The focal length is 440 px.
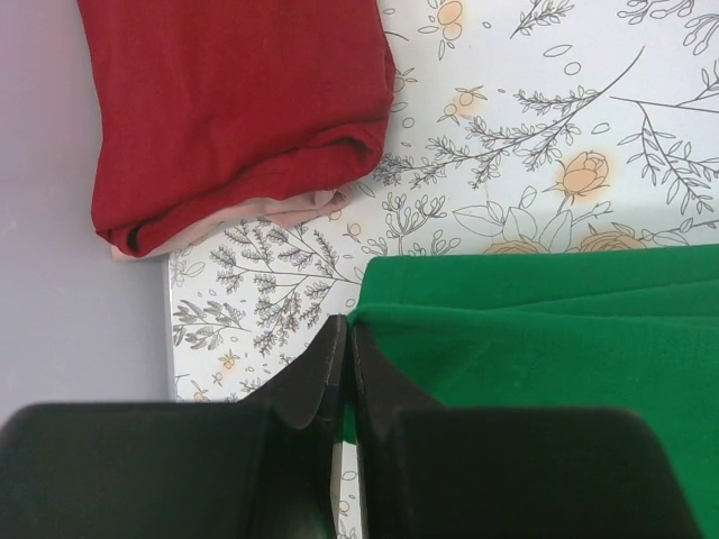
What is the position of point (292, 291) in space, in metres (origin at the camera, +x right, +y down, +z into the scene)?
(-0.036, 0.011, 0.272)

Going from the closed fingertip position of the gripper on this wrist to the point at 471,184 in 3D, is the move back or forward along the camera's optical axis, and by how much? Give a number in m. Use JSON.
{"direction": "forward", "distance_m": 0.067}

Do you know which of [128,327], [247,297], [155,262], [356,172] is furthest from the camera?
[155,262]

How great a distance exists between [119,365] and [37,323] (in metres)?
0.066

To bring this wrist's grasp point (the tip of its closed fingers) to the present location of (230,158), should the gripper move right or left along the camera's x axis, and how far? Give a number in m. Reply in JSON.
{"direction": "left", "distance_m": 0.064}

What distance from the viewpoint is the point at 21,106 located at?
0.293 metres

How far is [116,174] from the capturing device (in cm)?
29.7

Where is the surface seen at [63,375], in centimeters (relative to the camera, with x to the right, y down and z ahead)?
(-19.6, 7.0, 29.8)

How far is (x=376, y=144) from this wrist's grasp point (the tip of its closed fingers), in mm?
94

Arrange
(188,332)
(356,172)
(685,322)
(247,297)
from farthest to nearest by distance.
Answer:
1. (188,332)
2. (247,297)
3. (356,172)
4. (685,322)

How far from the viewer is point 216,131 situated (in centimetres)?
24.0

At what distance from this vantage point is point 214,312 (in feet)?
1.006

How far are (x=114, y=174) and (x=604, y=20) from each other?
296mm

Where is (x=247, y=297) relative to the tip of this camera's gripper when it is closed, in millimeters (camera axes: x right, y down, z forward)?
(-66, -3, 141)

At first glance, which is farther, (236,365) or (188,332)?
(188,332)

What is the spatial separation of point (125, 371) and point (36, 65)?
22.8 centimetres

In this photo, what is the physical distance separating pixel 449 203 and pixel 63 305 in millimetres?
268

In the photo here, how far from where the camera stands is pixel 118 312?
13.27 inches

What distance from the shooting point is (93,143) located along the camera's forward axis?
13.16 inches

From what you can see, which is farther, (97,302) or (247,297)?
(97,302)

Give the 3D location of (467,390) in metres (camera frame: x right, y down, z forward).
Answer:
(0.042, 0.042, 0.158)

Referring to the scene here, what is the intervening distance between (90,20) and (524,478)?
1.316ft

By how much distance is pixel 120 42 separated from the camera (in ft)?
0.950

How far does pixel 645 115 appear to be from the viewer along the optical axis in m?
0.179

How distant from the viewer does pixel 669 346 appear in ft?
0.469

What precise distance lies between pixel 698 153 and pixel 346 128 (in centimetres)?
14.4

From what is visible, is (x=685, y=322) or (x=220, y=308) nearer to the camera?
(x=685, y=322)
